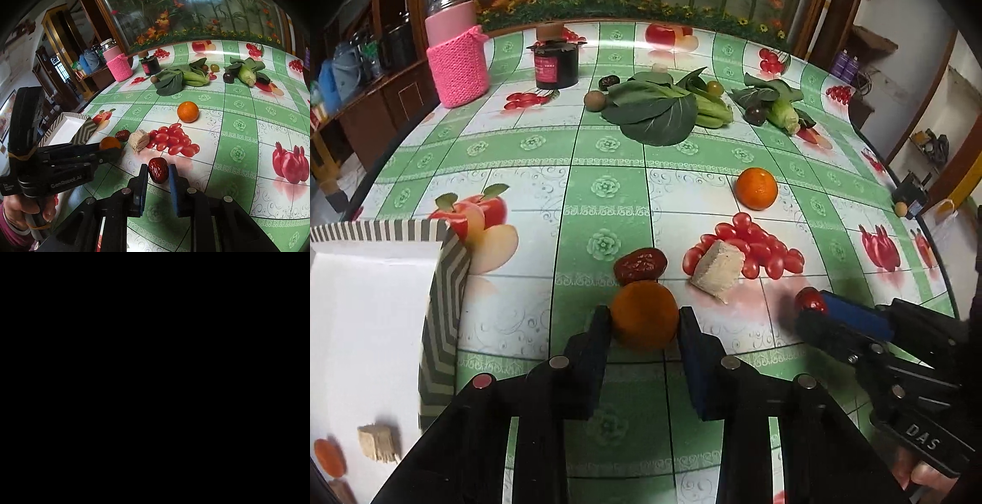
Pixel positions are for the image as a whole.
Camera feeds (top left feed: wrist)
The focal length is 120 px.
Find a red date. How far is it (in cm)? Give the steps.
Position in the image: (158, 170)
Edges: (157, 157), (159, 184)
Size in pixels = sqrt((159 - 157)**2 + (184 - 157)**2) = 27 px
Actual size ~ 2.7 cm
Depth = focal length * actual size / size in pixels = 120 * 2.7 / 27 = 12.0 cm
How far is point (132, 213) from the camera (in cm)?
6.5
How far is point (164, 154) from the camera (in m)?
0.16
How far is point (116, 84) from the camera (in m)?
0.43
